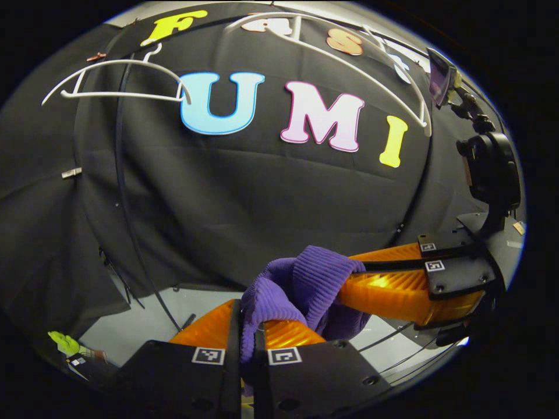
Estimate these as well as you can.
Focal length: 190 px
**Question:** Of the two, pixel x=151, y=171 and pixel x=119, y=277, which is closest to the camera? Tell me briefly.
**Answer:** Weighing pixel x=151, y=171 against pixel x=119, y=277 for camera distance, the nearer is pixel x=151, y=171.

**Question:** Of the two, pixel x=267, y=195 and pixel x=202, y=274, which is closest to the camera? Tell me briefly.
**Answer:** Weighing pixel x=267, y=195 against pixel x=202, y=274 for camera distance, the nearer is pixel x=267, y=195.

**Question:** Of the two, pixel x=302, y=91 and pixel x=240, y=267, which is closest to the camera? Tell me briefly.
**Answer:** Weighing pixel x=302, y=91 against pixel x=240, y=267 for camera distance, the nearer is pixel x=302, y=91.

